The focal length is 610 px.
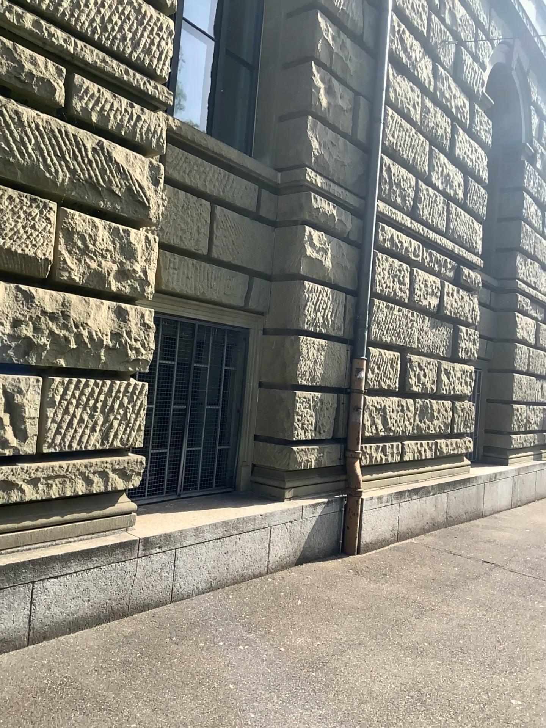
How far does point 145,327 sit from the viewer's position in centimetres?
412

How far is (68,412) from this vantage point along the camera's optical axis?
12.1 feet

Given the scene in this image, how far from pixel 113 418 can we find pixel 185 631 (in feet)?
4.55

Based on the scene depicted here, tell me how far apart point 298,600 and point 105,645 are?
1519 millimetres

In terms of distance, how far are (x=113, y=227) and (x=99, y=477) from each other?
160 centimetres

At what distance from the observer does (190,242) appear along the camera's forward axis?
4941 millimetres

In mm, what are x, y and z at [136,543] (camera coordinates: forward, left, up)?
(3920, 874, -1207)

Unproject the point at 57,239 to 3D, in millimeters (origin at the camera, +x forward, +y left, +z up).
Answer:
(3570, 1263, 689)

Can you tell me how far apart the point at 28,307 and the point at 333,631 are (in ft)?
9.04

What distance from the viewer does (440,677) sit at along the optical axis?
3.51 metres

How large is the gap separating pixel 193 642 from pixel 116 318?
2032mm

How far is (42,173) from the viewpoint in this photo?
3.48m

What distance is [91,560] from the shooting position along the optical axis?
3664mm

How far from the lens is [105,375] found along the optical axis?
12.7ft

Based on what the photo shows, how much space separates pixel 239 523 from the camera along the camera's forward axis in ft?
15.6

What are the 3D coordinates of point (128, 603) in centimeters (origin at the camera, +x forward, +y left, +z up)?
(391, 93, -159)

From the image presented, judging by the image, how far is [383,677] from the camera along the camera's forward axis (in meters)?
3.44
